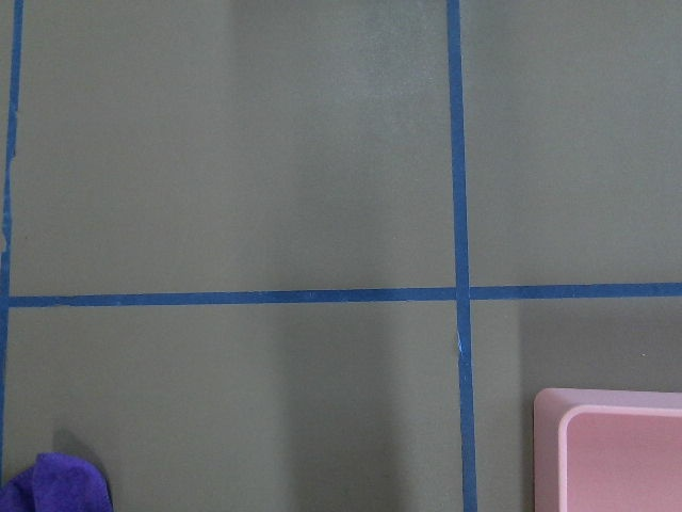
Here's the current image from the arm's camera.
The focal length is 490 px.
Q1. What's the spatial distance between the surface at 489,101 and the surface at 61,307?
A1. Around 406 millimetres.

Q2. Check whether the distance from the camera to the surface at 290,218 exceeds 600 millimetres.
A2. No.

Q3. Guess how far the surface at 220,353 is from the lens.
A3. 411 millimetres from the camera.

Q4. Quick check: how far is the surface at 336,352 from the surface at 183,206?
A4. Roughly 181 millimetres.

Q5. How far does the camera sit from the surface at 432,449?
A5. 380 millimetres or so.

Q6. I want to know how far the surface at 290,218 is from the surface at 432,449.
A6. Looks like 215 millimetres.

